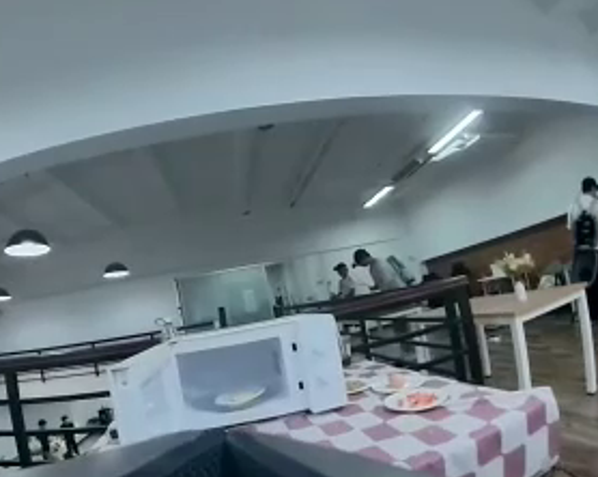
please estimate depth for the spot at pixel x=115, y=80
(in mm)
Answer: 1618 mm
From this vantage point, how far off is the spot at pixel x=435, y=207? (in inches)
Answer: 217.8 in
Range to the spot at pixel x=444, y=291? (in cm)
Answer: 176.7 cm
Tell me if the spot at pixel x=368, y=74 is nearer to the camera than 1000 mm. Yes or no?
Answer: No
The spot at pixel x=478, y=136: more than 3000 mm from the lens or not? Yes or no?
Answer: Yes
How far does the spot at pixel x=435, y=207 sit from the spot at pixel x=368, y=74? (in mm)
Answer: 4018 mm
